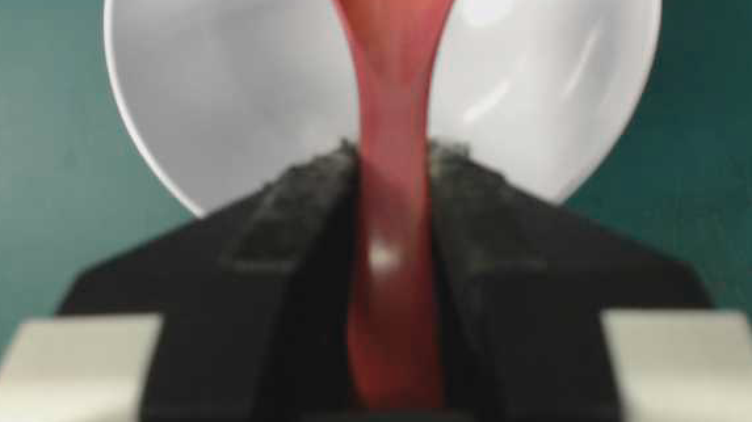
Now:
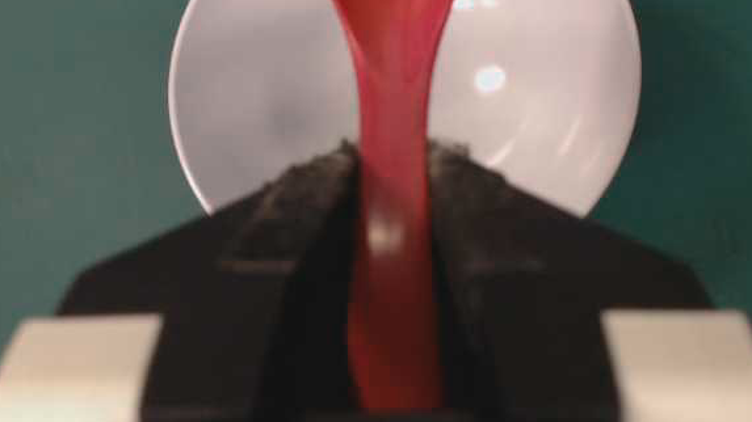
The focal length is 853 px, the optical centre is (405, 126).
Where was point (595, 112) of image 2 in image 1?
[606, 44]
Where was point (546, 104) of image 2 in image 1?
[549, 34]
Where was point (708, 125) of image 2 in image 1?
[731, 56]
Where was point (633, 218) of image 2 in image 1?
[644, 162]
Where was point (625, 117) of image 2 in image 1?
[641, 51]
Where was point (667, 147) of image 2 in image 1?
[684, 82]
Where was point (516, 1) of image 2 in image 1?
out of view
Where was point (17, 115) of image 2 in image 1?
out of view
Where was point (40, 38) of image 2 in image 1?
out of view
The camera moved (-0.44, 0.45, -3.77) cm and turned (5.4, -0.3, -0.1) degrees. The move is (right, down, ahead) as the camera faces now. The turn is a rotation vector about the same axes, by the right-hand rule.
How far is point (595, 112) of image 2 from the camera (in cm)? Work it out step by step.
Same point in image 1: (606, 44)
Lens distortion: small
Without the rotation = (606, 44) rotated by (-5.4, 0.3, 0.1) degrees = (610, 125)
Shift in x = 610 − 595 = 15 px
Pixels from centre = 610 − 405 = 205 px
Depth = (focal length × move right − pixels from centre × move ahead) ÷ shift = (853 × (-0.44) − 205 × (-3.77)) ÷ 15 = (-375.32 − (-772.85)) ÷ 15 = 397.53 ÷ 15 = 26.5 cm
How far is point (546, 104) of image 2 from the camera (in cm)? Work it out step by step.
Same point in image 1: (549, 34)
Lens distortion: small
Without the rotation = (549, 34) rotated by (-5.4, 0.3, 0.1) degrees = (553, 115)
Shift in y = 115 − 104 = 11 px
Pixels from centre = 115 − 126 = -11 px
Depth = (focal length × move down − pixels from centre × move ahead) ÷ shift = (853 × 0.45 − (-11) × (-3.77)) ÷ 11 = (383.85 − 41.47) ÷ 11 = 342.38 ÷ 11 = 31.1 cm
